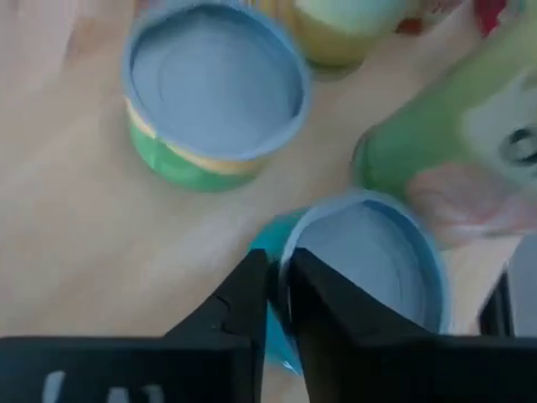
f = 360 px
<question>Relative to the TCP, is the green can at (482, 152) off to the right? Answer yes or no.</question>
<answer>Yes</answer>
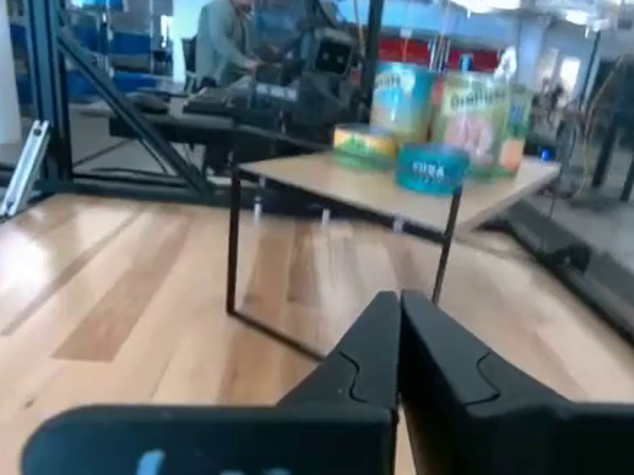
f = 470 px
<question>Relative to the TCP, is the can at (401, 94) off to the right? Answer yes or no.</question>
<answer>Yes</answer>
